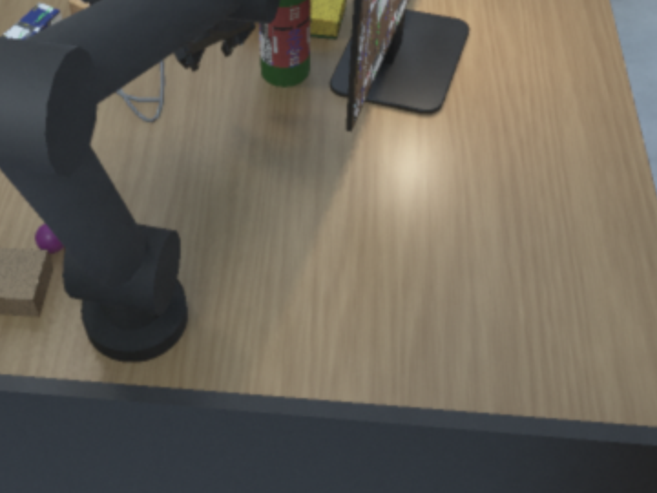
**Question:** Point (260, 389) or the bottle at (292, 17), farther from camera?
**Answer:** the bottle at (292, 17)

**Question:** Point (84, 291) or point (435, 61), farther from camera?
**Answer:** point (435, 61)

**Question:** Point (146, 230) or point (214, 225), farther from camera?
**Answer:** point (214, 225)

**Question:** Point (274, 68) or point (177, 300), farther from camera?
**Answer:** point (274, 68)

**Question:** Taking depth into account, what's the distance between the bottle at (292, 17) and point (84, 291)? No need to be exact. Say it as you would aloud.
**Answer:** fifty-two centimetres

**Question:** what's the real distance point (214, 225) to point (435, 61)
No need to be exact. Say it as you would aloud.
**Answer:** forty-five centimetres

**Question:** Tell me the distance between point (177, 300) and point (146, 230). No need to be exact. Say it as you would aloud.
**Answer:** thirteen centimetres

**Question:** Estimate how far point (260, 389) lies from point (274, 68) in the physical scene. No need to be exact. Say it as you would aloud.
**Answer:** fifty-two centimetres

